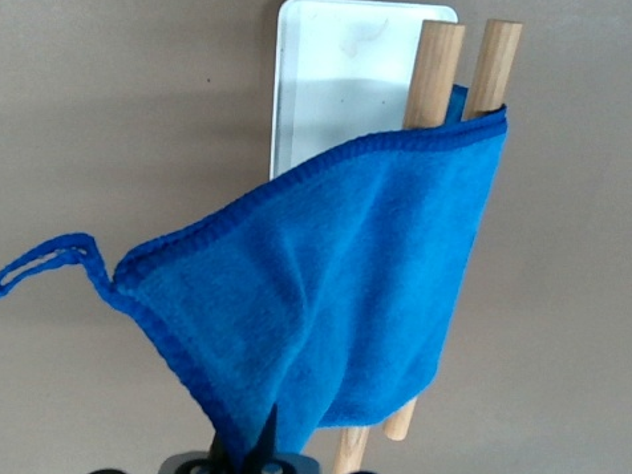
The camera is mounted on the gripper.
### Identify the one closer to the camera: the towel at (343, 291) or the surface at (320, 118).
towel at (343, 291)

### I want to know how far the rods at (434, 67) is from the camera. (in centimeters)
19

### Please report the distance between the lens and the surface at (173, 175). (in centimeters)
32

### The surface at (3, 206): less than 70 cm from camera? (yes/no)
yes

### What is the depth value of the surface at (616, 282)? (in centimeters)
45

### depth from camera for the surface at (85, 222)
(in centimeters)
32

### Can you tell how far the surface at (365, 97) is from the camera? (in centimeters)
32

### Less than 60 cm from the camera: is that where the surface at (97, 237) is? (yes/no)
yes

